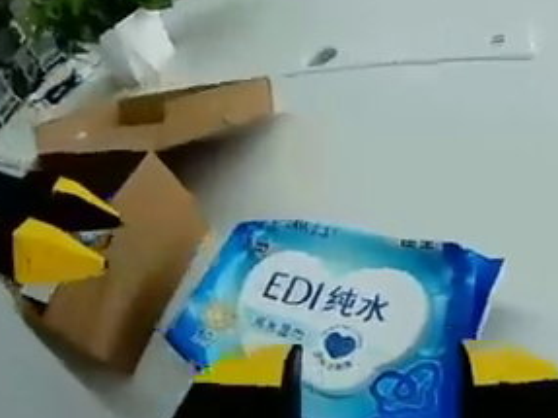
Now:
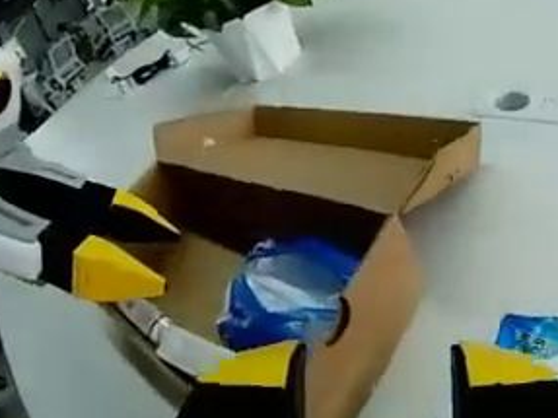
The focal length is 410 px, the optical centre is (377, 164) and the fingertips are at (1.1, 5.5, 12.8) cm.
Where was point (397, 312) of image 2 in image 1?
[171, 239]
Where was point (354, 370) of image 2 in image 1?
[126, 289]
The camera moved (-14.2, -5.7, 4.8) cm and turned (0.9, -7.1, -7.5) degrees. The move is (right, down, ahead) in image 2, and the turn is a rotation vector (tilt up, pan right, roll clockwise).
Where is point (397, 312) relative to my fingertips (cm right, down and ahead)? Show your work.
Match in image 1: (171, 239)
Lens distortion: too large to triangulate
Depth by eye: about 26.1 cm
Right of the camera: about 1.3 cm
Down from the camera: about 9.9 cm
From the fingertips = (right, down, depth) - fingertips = (1.3, 9.9, 26.1) - (1.1, 5.5, 12.8) = (0.2, 4.4, 13.3) cm
Is that point where the fingertips would close? no
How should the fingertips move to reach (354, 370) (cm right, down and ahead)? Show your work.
Match in image 1: (126, 289)
Lens distortion: too large to triangulate
Depth by eye: about 22.2 cm
Right of the camera: about -1.4 cm
Down from the camera: about 12.3 cm
From the fingertips = (right, down, depth) - fingertips = (-1.4, 12.3, 22.2) - (1.1, 5.5, 12.8) = (-2.5, 6.8, 9.4) cm
Is that point where the fingertips would close? no
